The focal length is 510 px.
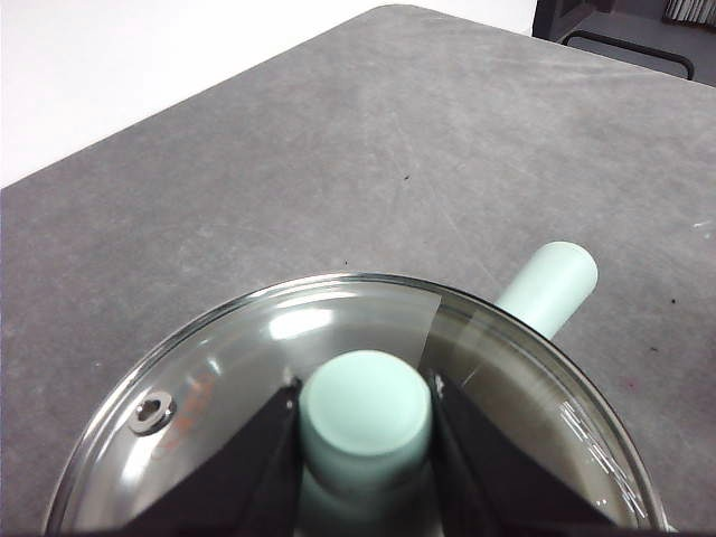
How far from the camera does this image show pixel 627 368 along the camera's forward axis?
33.6cm

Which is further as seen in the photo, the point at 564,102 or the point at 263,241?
the point at 564,102

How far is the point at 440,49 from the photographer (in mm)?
659

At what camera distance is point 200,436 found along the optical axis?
0.494ft

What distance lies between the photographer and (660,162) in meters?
0.490

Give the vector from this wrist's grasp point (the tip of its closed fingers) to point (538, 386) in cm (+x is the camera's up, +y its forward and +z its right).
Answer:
(-0.6, 3.1, 5.1)

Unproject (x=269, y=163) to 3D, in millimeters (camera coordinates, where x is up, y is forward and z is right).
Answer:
(102, 494, -94)

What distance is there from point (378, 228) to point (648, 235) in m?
0.223

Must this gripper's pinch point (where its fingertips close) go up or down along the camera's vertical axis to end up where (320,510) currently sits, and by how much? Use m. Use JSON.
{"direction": "down", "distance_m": 0.022}

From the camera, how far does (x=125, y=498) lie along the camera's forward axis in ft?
0.457

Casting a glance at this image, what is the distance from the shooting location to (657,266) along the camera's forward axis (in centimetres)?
39.8

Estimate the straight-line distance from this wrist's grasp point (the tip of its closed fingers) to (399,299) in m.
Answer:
0.059

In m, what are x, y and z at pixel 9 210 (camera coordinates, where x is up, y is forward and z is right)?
(0.051, 0.450, -0.315)

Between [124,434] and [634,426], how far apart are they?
0.940 ft

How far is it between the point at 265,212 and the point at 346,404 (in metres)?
0.359

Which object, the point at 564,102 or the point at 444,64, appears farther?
the point at 444,64

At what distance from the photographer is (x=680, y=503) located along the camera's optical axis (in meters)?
0.278

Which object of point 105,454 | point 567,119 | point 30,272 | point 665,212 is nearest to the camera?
point 105,454

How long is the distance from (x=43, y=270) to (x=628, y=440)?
0.417m

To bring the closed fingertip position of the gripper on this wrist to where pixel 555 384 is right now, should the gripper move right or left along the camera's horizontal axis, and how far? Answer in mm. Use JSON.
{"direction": "right", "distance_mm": 56}

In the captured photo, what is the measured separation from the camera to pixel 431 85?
0.597 m

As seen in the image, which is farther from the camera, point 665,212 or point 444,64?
point 444,64

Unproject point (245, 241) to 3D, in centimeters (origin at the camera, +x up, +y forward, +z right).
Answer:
(2.3, 42.0, -10.0)

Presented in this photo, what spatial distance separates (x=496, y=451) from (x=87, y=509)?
11.0 cm

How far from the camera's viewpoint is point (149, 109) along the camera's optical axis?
1.816 ft

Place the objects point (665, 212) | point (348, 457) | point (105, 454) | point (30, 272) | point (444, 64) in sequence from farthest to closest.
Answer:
point (444, 64) > point (665, 212) > point (30, 272) > point (105, 454) > point (348, 457)

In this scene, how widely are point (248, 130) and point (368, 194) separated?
0.541ft
